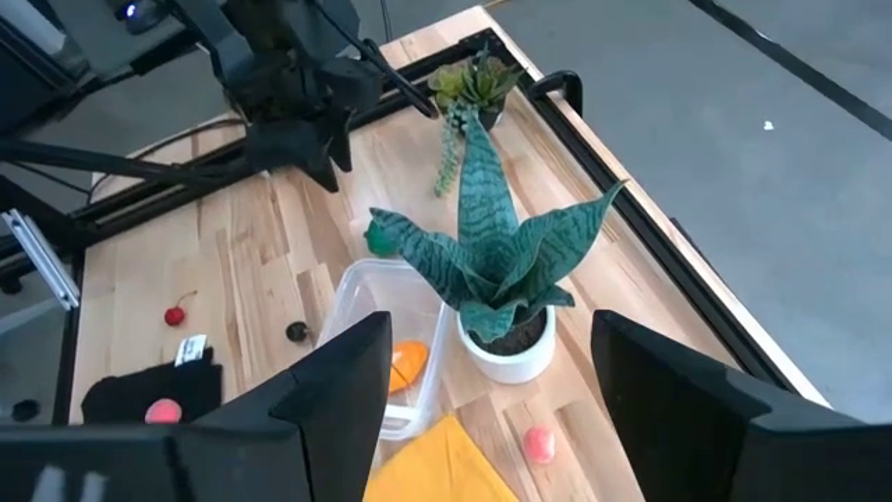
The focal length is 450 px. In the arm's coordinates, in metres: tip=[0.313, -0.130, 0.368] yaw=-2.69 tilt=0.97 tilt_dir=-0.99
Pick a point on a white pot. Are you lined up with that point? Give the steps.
White pot: at (516, 368)
Spot straight below the gripper: (545, 498)
Error right in the image ≈ -0.015 m
Error up in the image ≈ 0.105 m
Image right, in the arm's axes = (cos(yaw), sin(yaw)) = (cos(-2.69), sin(-2.69)) = (-0.900, -0.436)
Image up, in the arm's axes = (-sin(yaw), cos(yaw)) = (0.436, -0.900)
Move = error right · image right + error up · image up = -0.015 · (-0.900, -0.436) + 0.105 · (0.436, -0.900) = (0.059, -0.088) m
Goal = tip + move = (0.313, -0.130) + (0.059, -0.088) = (0.372, -0.218) m
Length of the move = √(0.059² + (-0.088)²) = 0.106 m
Lined up (within 0.02 m)? 0.106 ≥ 0.02, so no
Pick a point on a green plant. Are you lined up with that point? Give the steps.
Green plant: at (488, 283)
Spot straight below the gripper: (545, 498)
Error right in the image ≈ -0.025 m
Error up in the image ≈ 0.134 m
Image right, in the arm's axes = (cos(yaw), sin(yaw)) = (cos(-2.69), sin(-2.69)) = (-0.900, -0.436)
Image up, in the arm's axes = (-sin(yaw), cos(yaw)) = (0.436, -0.900)
Move = error right · image right + error up · image up = -0.025 · (-0.900, -0.436) + 0.134 · (0.436, -0.900) = (0.081, -0.110) m
Goal = tip + move = (0.313, -0.130) + (0.081, -0.110) = (0.394, -0.240) m
Length of the move = √(0.081² + (-0.110)²) = 0.137 m
Lined up (within 0.02 m)? 0.137 ≥ 0.02, so no
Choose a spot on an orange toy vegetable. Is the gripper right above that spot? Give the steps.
Orange toy vegetable: at (410, 350)
Spot straight below the gripper: (545, 498)
Error right in the image ≈ -0.128 m
Error up in the image ≈ 0.141 m
Image right, in the arm's axes = (cos(yaw), sin(yaw)) = (cos(-2.69), sin(-2.69)) = (-0.900, -0.436)
Image up, in the arm's axes = (-sin(yaw), cos(yaw)) = (0.436, -0.900)
Move = error right · image right + error up · image up = -0.128 · (-0.900, -0.436) + 0.141 · (0.436, -0.900) = (0.177, -0.071) m
Goal = tip + move = (0.313, -0.130) + (0.177, -0.071) = (0.490, -0.201) m
Length of the move = √(0.177² + (-0.071)²) = 0.191 m
Lined up (within 0.02 m)? 0.191 ≥ 0.02, so no
